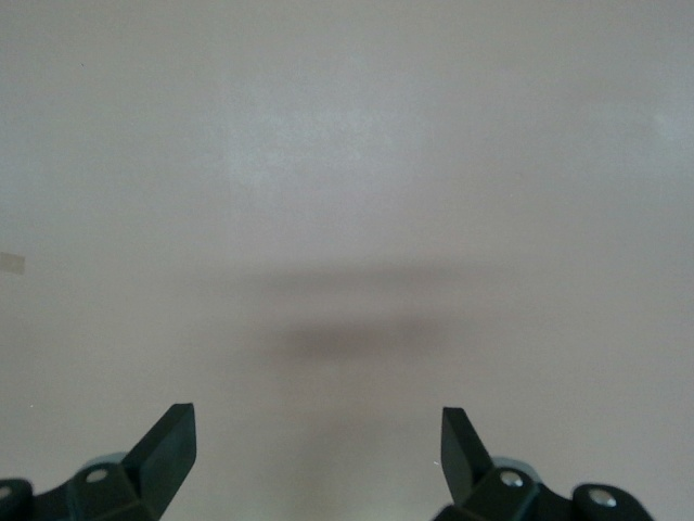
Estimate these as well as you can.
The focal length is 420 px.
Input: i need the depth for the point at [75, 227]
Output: Approx. 52.7 centimeters.
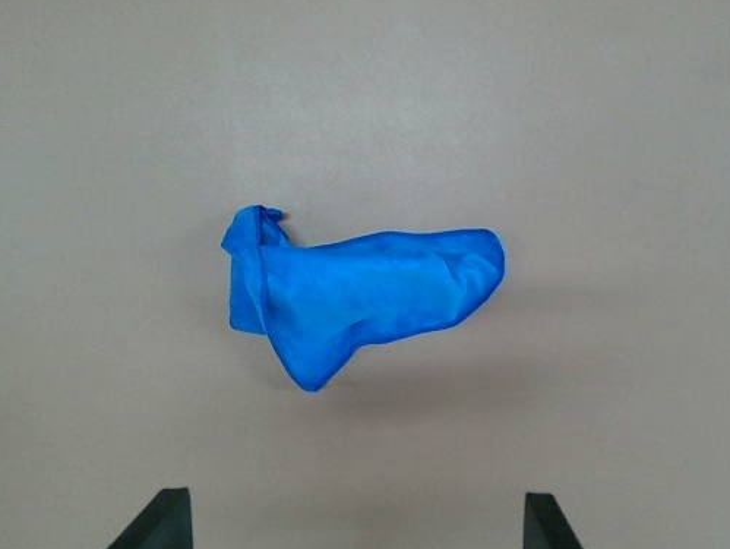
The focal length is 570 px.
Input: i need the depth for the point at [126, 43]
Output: Approx. 52.2 centimeters.
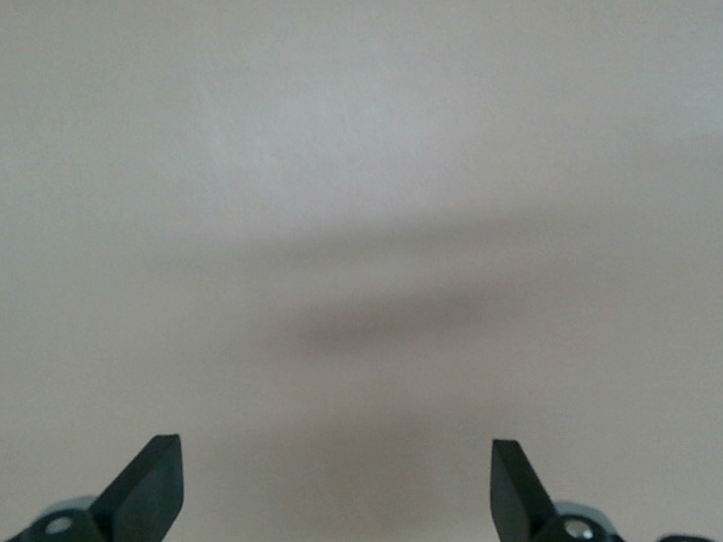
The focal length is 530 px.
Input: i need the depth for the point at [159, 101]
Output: Approx. 51.8 centimeters.
